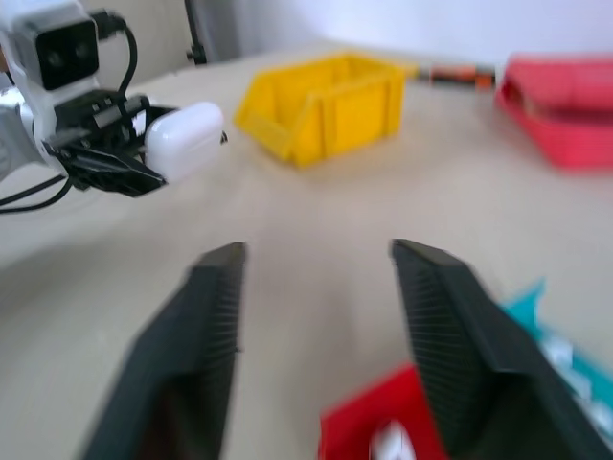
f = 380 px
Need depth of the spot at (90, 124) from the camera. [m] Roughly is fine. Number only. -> 0.25
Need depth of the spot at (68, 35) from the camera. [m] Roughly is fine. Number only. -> 0.23
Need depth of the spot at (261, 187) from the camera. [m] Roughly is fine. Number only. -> 0.39
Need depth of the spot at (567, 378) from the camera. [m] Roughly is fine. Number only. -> 0.19
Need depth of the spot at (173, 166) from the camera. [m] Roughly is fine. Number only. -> 0.22
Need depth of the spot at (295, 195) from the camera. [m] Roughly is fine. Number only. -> 0.37
